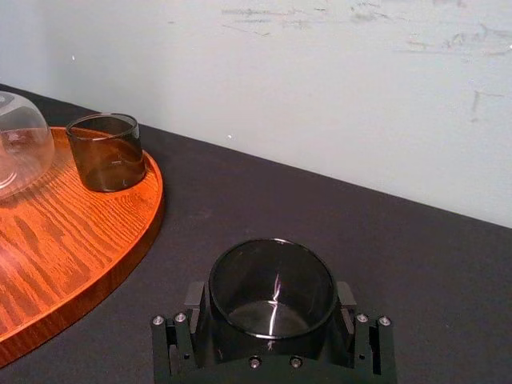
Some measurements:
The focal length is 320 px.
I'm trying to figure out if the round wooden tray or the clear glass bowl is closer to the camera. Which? round wooden tray
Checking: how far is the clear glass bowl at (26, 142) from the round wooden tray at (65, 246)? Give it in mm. 117
